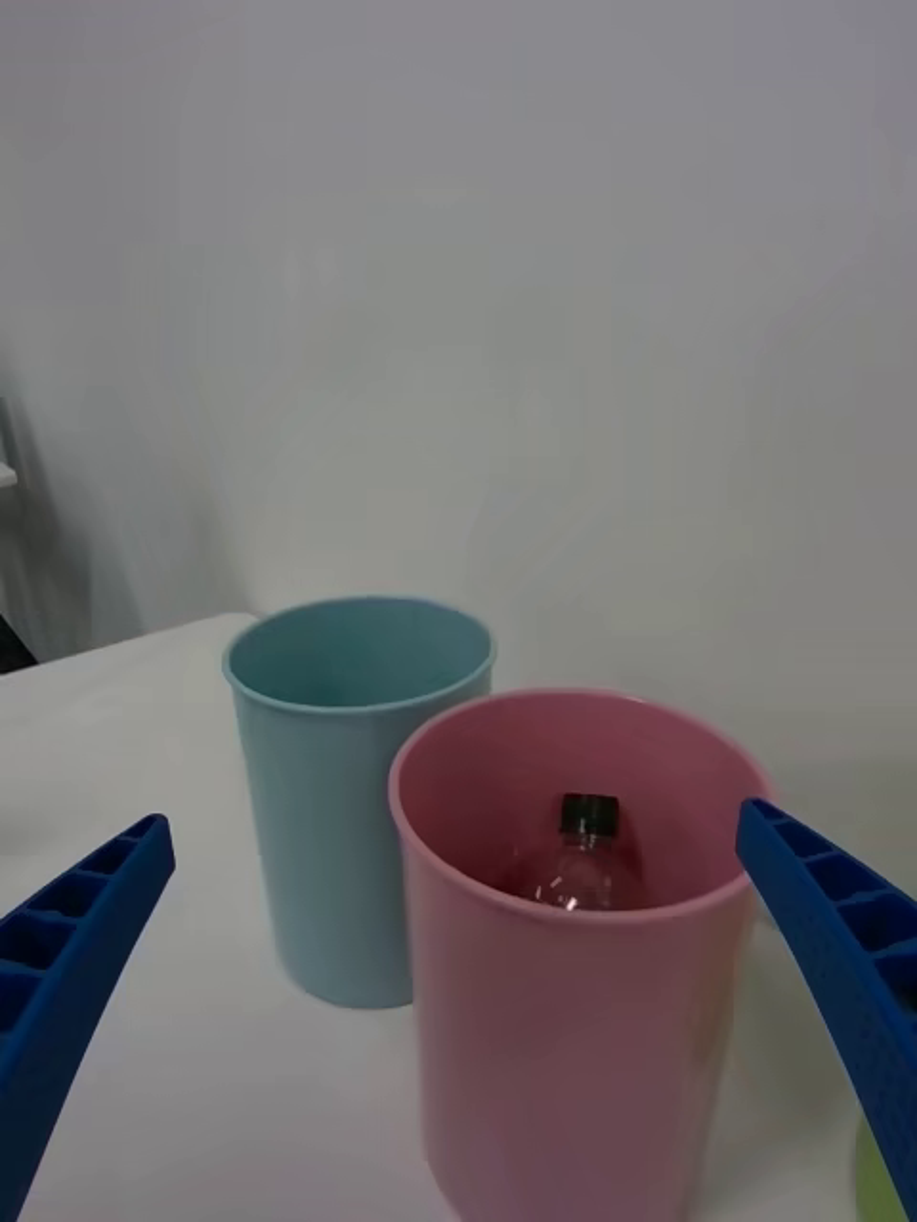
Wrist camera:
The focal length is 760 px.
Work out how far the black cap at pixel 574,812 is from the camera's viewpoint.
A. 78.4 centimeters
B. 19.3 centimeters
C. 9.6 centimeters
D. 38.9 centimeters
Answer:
D.
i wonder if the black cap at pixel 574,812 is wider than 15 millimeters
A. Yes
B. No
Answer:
A.
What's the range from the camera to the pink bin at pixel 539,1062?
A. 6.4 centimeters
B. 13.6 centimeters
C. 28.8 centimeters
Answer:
C.
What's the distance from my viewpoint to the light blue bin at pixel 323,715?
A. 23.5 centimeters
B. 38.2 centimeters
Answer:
B.
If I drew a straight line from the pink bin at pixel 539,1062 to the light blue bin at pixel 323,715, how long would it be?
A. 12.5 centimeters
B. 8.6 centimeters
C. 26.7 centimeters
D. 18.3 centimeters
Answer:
D.
